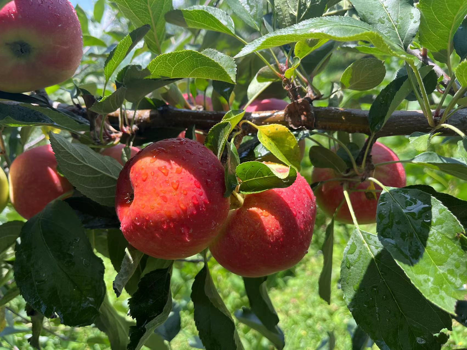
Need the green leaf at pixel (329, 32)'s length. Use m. Approximately 0.09 m.
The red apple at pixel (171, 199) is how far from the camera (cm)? The camera is 34 cm from the red apple at pixel (171, 199).
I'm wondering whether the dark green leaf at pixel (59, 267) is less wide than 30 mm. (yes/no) No
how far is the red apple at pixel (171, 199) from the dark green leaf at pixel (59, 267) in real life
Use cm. Somewhere around 10 cm.
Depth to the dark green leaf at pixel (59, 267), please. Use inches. Its depth is about 15 in.
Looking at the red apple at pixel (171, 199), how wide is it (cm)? Best guess: 7 cm.
